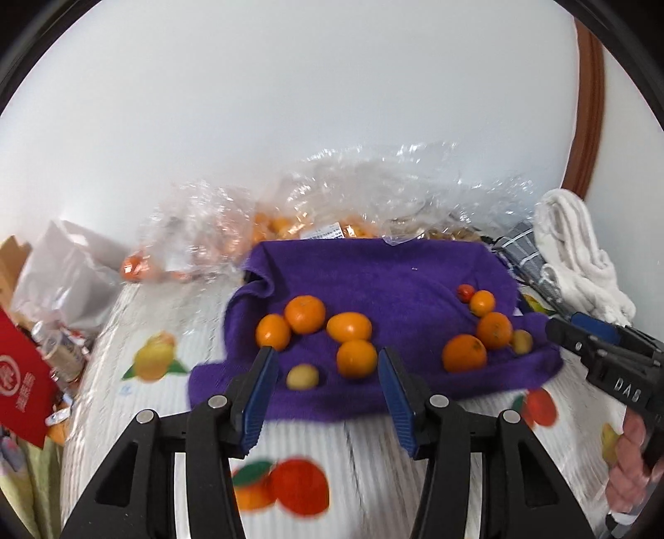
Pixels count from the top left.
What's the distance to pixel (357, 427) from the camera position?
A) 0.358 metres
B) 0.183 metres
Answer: B)
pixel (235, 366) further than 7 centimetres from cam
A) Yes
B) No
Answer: A)
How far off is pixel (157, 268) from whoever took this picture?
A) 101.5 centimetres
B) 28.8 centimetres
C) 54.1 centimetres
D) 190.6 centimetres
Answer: B)
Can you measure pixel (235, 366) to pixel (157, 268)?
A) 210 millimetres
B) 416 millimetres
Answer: A)
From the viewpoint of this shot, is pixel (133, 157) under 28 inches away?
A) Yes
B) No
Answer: A)
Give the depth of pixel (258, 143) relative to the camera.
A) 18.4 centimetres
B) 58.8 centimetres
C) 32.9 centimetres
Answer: C)
